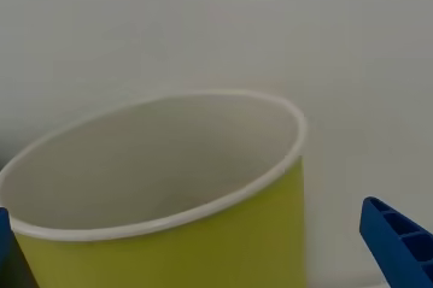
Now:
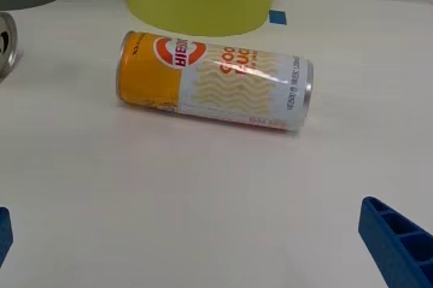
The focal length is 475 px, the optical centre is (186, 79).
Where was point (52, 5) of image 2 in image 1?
out of view
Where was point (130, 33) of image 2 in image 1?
out of view
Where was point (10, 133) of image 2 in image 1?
out of view
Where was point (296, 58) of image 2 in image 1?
out of view
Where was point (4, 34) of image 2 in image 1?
out of view
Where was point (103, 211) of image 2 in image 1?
out of view
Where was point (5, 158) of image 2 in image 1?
out of view
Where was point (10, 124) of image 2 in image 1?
out of view
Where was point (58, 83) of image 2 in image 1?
out of view
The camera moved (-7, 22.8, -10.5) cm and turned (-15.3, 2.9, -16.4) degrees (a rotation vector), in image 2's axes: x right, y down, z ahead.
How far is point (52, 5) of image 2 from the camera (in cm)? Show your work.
Match in image 1: out of view, so can't triangulate
Depth ≈ 50.8 cm
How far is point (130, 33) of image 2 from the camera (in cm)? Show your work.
Match in image 1: out of view, so can't triangulate
Depth ≈ 34.5 cm
